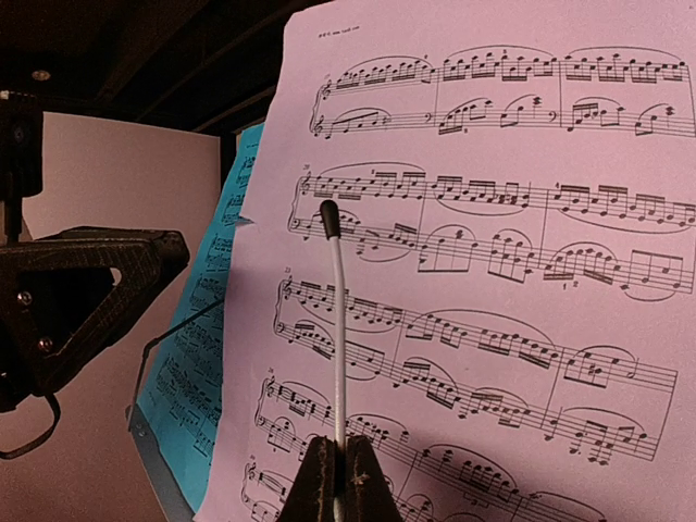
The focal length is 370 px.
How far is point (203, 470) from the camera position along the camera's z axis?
0.621 ft

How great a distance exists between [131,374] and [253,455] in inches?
24.75

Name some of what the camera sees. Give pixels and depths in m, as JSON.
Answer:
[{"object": "lilac sheet", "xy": [488, 272], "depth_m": 0.108}]

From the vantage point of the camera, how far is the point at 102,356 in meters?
0.61

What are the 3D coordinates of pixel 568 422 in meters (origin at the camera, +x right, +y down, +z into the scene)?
(0.062, 0.043, 0.081)

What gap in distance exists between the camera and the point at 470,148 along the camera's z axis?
0.15 metres

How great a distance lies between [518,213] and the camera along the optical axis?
128 mm

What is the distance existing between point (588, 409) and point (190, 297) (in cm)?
28.6

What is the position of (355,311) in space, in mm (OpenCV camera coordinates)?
(7, 21, 157)

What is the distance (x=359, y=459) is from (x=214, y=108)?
11.474 ft

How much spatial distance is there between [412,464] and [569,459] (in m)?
0.05

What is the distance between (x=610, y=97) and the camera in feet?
0.35

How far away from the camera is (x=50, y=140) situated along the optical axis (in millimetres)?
525

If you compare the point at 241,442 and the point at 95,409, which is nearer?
the point at 241,442

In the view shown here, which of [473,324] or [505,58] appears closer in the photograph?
[473,324]

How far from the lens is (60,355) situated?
0.12 metres

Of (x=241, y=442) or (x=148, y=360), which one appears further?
(x=148, y=360)

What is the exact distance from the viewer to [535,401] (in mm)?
90
